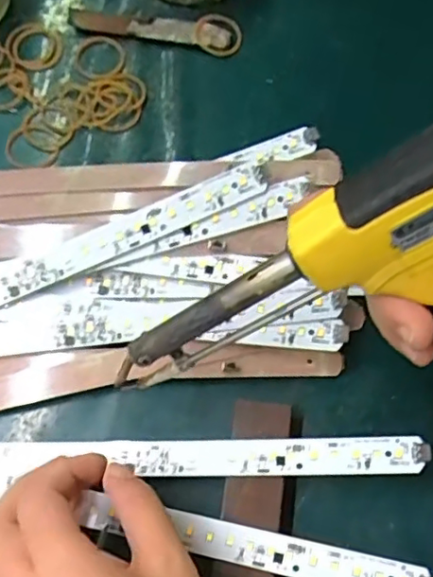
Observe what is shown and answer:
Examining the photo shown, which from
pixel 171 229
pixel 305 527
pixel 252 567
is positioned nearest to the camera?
pixel 252 567

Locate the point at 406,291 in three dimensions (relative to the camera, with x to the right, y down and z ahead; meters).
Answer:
(0.072, 0.002, 0.225)

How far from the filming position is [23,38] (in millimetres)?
418

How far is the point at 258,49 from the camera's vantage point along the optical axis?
1.339ft

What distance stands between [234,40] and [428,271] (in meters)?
0.256

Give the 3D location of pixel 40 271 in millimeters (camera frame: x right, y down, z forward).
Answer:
(-92, -7, 318)

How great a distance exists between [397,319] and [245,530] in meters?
0.124

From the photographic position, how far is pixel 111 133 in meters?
0.386

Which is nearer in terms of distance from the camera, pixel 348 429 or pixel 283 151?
pixel 348 429

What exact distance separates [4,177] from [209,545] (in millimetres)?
233

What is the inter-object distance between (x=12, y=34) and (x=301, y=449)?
32.5cm

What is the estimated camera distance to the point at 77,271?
12.55 inches

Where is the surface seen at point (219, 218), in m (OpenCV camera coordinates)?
(0.002, -0.034, 0.319)

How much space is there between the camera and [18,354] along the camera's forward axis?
1.033ft

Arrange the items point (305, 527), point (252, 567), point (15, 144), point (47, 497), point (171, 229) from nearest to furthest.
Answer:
point (47, 497), point (252, 567), point (305, 527), point (171, 229), point (15, 144)

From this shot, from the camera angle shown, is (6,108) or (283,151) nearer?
(283,151)

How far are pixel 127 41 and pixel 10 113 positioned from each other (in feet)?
0.291

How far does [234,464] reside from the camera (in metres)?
0.280

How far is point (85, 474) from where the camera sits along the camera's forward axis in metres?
0.248

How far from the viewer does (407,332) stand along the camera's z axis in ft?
0.725

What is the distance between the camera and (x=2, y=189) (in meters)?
0.349

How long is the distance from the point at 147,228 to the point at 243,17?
0.183 m

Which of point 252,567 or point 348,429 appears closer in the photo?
point 252,567
